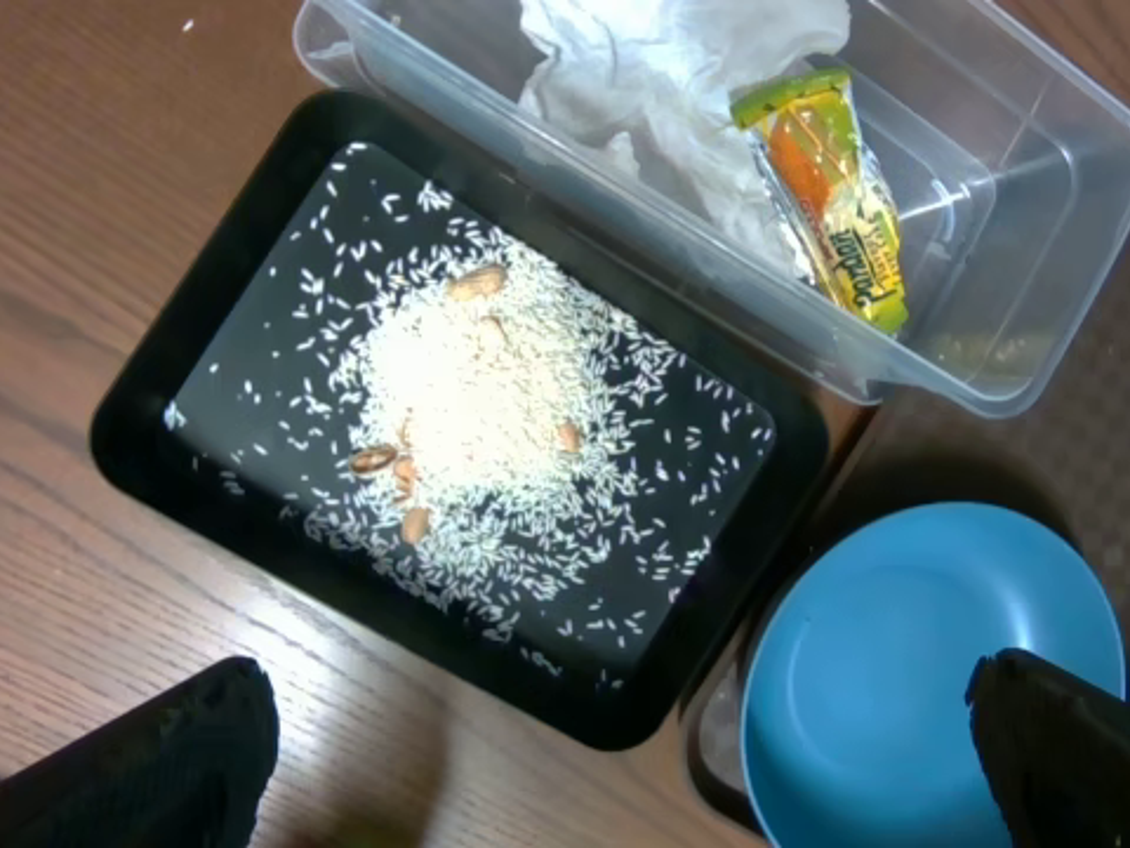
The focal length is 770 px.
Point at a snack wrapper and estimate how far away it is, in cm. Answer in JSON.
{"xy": [796, 118], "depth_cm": 32.9}
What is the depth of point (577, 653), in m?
0.374
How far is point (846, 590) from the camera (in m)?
0.395
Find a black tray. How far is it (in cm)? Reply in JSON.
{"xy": [158, 469], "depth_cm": 33.1}
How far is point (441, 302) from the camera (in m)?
0.350
